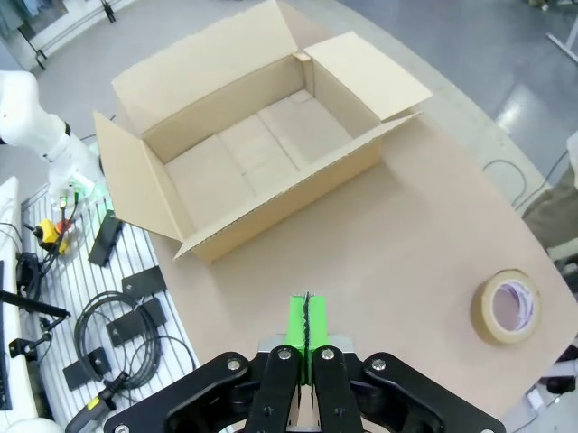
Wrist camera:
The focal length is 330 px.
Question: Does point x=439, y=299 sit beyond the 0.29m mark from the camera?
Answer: yep

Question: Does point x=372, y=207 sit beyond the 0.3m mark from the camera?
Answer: yep

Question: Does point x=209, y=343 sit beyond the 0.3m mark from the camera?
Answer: yep

